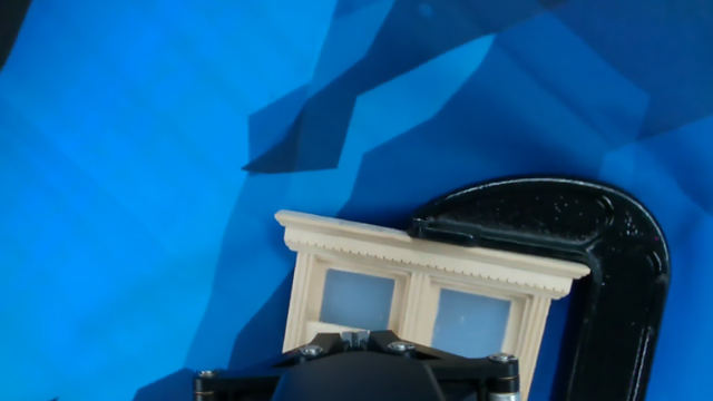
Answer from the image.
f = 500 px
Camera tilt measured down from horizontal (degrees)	82
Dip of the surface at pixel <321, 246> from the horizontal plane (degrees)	13
